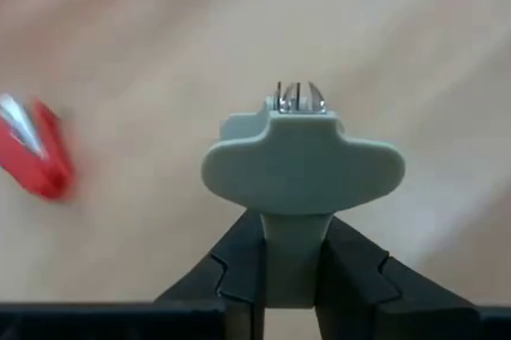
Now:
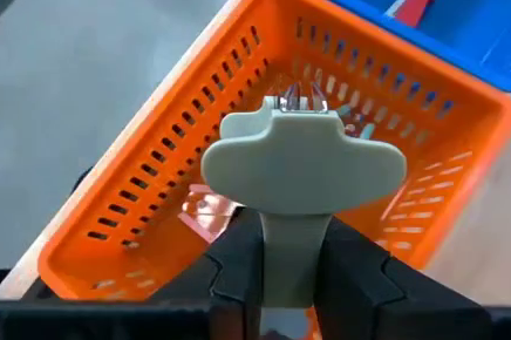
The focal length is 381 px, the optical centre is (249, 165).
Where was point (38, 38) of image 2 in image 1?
out of view
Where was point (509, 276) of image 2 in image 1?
[129, 4]
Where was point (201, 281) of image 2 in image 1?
on the gripper
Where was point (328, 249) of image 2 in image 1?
on the gripper
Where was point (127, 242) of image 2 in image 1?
out of view
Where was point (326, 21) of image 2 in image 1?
out of view
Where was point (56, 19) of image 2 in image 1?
out of view
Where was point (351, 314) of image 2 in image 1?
on the gripper
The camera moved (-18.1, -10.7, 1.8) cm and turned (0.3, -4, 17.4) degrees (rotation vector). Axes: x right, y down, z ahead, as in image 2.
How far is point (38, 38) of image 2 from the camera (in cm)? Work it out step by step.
Match in image 1: out of view, so can't triangulate
Depth ≈ 126.5 cm
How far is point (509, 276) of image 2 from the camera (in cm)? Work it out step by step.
Match in image 1: (129, 4)
Lens distortion: small
Without the rotation = (129, 4) rotated by (-0.3, 4, -17.4) degrees = (117, 48)
Shift in x = 117 - 509 = -392 px
Pixels from centre = 117 - 249 = -132 px
Depth = (focal length × move right - pixels from centre × move ahead) / shift = (381 × (-18.1) - (-132) × 1.8) / (-392) = (-6896.1 - (-237.6)) / (-392) = -6658.5 / (-392) = 17.0 cm
